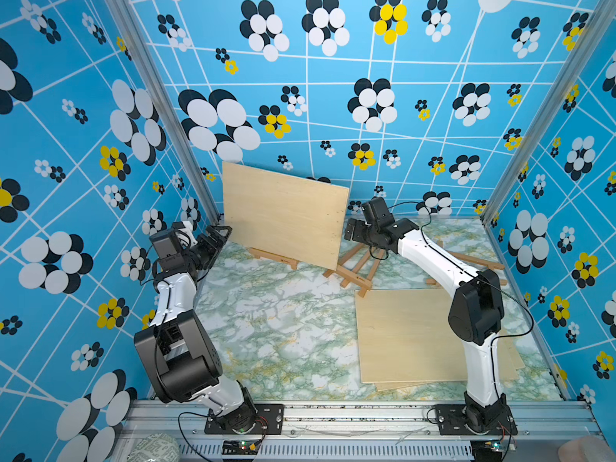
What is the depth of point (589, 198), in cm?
77.4
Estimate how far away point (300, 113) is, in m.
0.928
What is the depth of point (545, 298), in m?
0.934
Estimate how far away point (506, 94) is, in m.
0.877
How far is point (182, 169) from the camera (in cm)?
102.1
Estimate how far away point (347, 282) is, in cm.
101.5
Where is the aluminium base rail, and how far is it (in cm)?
(314, 431), 74.1 cm
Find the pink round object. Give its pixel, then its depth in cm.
(583, 449), 70.6 cm
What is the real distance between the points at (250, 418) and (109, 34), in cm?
99.3
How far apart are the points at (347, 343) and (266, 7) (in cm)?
95.4
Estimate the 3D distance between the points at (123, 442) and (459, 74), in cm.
137.1
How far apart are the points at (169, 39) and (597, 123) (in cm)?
116.2
